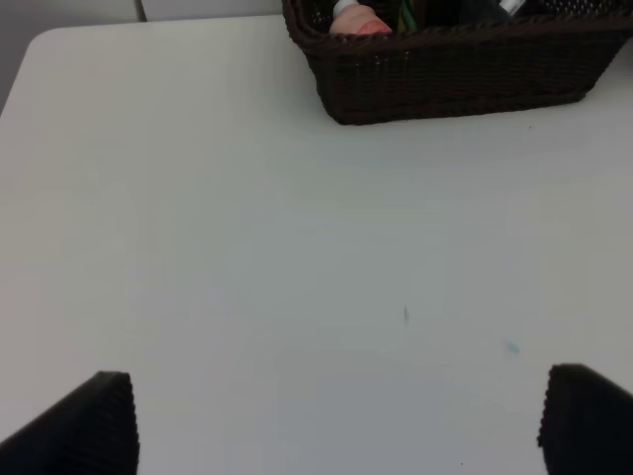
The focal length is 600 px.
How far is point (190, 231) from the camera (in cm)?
45.1
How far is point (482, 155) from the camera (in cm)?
50.0
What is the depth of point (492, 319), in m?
0.403
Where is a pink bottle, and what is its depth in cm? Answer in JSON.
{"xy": [359, 21], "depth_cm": 48.7}
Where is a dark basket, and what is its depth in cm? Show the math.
Location: (454, 68)
Edges: (308, 62), (610, 62)
Size in the image = 610 - 308 = 302 px
Physical size: about 23.8 cm
Distance = focal length * physical size / size in the image = 600 * 23.8 / 302 = 47.3 cm
